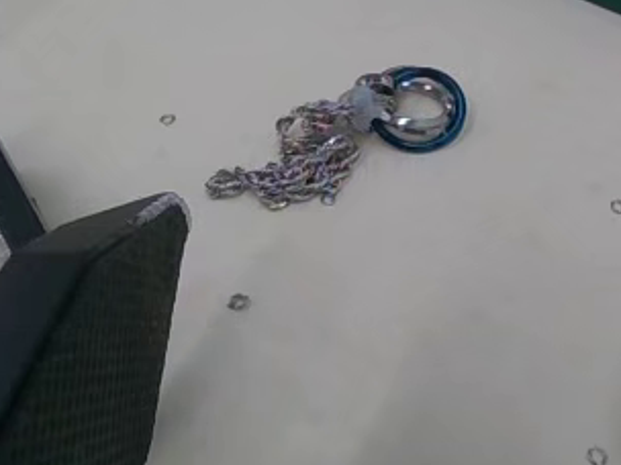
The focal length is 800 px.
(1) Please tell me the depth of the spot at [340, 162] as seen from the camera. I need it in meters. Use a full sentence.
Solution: Seen from the camera, the spot at [340, 162] lies at a depth of 0.167 m.
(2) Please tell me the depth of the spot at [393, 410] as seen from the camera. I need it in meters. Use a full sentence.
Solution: Seen from the camera, the spot at [393, 410] lies at a depth of 0.134 m.
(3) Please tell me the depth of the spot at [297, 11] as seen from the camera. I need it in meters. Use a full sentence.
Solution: Seen from the camera, the spot at [297, 11] lies at a depth of 0.204 m.
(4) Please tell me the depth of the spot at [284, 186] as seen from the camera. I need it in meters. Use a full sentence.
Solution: Seen from the camera, the spot at [284, 186] lies at a depth of 0.165 m.
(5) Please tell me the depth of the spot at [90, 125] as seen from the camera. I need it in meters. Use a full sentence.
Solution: Seen from the camera, the spot at [90, 125] lies at a depth of 0.185 m.
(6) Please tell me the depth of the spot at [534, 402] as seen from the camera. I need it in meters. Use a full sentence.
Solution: Seen from the camera, the spot at [534, 402] lies at a depth of 0.131 m.
